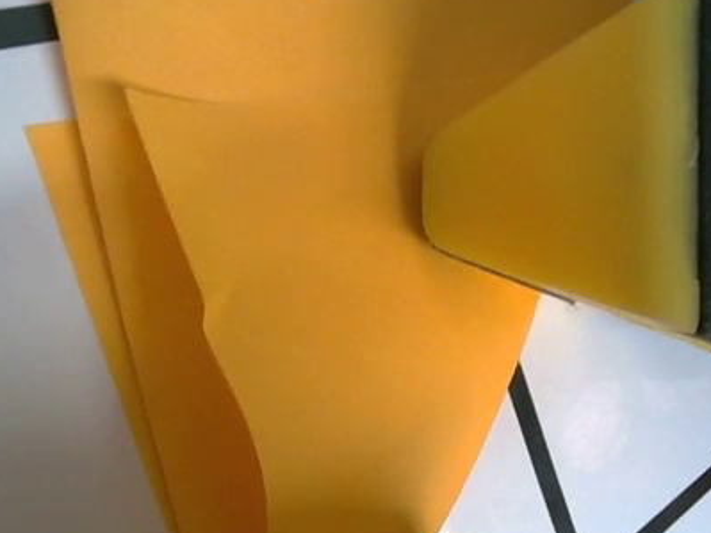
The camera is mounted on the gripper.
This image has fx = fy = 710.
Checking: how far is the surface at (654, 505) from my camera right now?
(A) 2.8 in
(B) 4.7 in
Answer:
B
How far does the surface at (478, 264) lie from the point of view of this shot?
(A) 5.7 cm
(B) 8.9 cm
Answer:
B
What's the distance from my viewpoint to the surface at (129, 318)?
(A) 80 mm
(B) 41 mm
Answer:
A
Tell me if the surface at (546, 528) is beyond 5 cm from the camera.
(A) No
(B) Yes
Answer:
B
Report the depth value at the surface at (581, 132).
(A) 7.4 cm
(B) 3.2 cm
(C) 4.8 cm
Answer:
A
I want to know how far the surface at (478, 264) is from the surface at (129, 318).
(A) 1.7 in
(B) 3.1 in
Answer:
A
